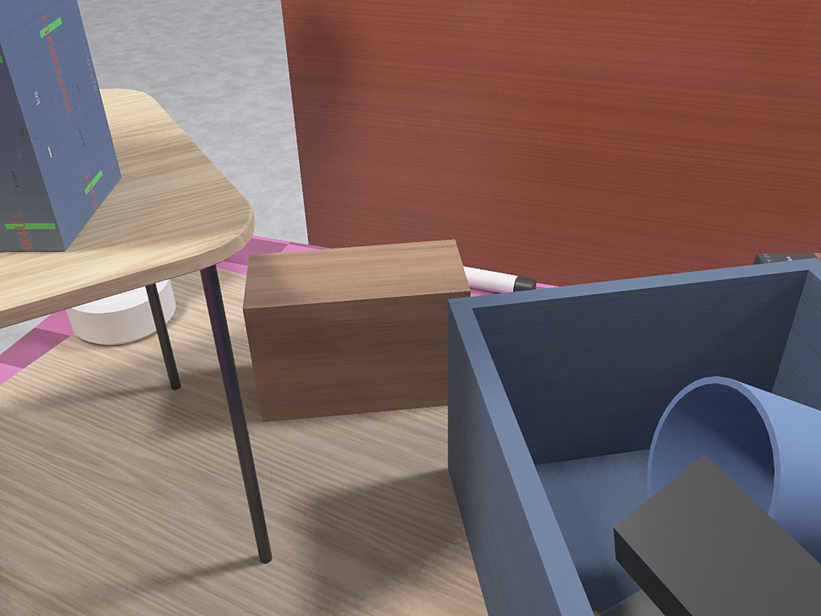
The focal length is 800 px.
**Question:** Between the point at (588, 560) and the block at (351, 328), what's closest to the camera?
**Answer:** the point at (588, 560)

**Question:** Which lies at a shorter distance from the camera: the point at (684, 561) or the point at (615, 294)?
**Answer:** the point at (684, 561)

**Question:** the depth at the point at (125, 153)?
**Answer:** 365 millimetres

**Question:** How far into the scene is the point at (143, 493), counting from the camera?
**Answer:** 460 millimetres

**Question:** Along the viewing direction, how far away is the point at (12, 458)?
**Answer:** 486 millimetres

